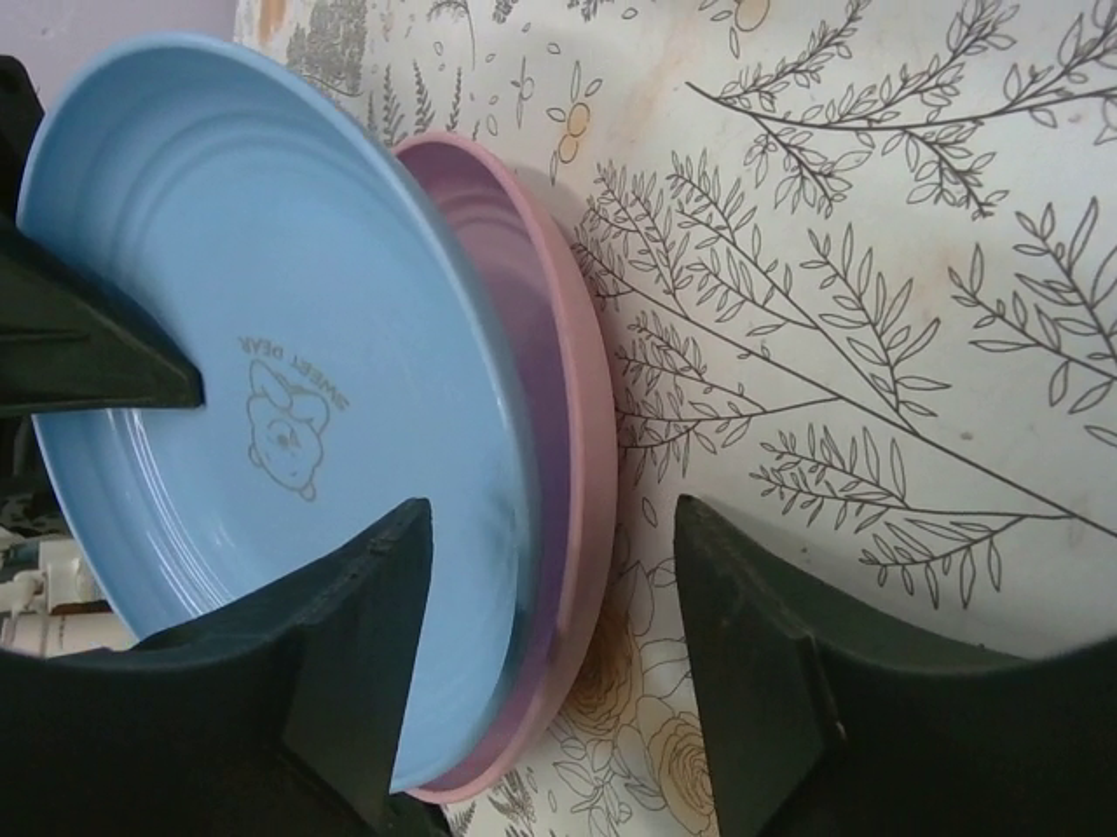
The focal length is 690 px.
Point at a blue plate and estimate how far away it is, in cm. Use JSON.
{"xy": [196, 178], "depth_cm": 18.3}
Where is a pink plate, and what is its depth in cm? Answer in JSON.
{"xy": [513, 243], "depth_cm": 21.1}
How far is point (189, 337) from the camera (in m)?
0.212
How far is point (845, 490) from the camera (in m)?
0.123
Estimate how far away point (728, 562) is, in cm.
10.4
